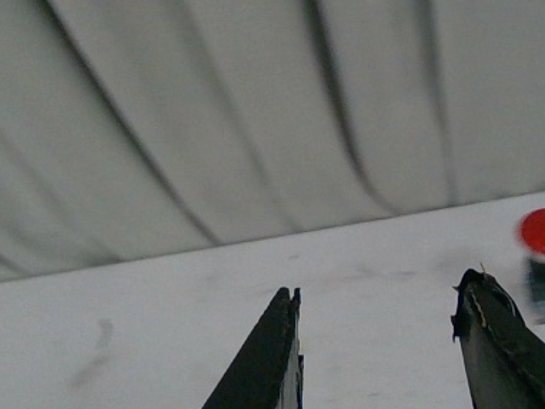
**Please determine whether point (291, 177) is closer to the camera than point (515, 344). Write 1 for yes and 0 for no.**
0

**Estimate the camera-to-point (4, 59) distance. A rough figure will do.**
~41 cm

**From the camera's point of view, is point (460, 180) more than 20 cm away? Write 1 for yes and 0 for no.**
1

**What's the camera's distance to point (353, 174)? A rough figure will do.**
~46 cm

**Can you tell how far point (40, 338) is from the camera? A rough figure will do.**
~56 cm

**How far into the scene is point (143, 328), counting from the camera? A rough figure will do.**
~52 cm

